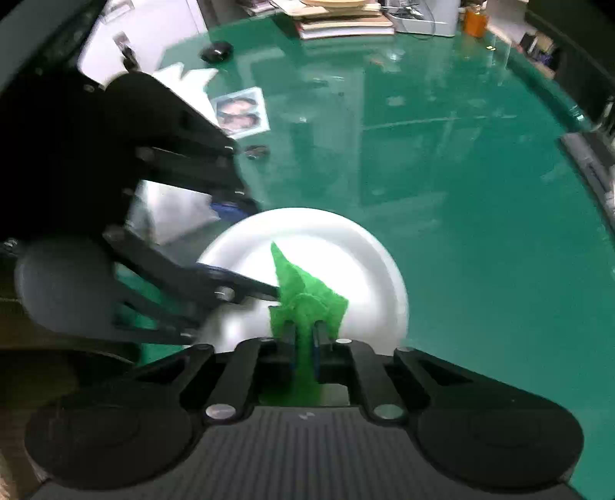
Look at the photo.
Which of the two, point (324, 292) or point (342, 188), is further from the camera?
Point (342, 188) is more distant.
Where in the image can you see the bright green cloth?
(303, 292)
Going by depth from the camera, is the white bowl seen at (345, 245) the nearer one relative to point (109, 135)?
no
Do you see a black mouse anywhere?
yes
